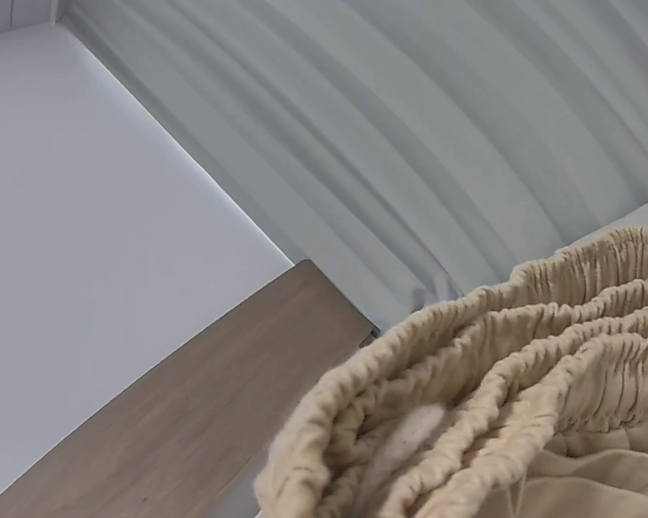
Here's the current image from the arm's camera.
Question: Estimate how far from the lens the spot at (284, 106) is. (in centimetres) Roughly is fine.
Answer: I'd estimate 124 cm.

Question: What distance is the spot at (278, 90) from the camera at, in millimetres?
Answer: Looks like 1203 mm.

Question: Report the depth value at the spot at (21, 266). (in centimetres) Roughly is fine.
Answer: Its depth is about 97 cm.

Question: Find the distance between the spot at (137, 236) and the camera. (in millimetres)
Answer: Somewhere near 1229 mm.

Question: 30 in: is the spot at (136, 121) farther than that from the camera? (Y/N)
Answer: Y

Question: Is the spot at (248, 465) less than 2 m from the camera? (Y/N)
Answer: Y

